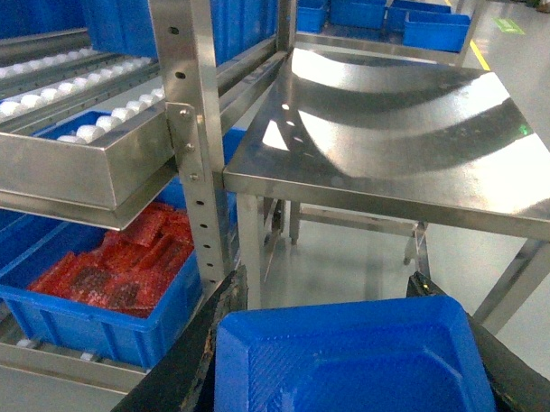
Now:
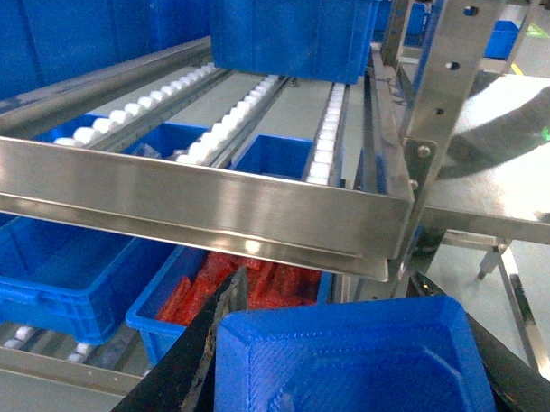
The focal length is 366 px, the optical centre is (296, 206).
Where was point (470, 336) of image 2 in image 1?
on the gripper
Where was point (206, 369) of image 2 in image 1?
on the gripper
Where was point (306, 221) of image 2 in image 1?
[33, 172]
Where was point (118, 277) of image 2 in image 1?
[0, 250]
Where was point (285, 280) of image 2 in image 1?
[175, 257]
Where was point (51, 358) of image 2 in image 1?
out of view
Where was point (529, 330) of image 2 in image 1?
hidden
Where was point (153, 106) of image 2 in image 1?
out of view
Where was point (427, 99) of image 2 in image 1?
[172, 66]
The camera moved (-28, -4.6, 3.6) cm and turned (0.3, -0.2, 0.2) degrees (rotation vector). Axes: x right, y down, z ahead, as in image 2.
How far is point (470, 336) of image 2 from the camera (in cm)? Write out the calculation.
Same point in image 1: it moves with the camera, so can't triangulate
Estimated depth ~ 6.5 cm
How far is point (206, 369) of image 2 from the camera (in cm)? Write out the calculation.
Same point in image 1: it moves with the camera, so can't triangulate
Estimated depth ~ 6.5 cm
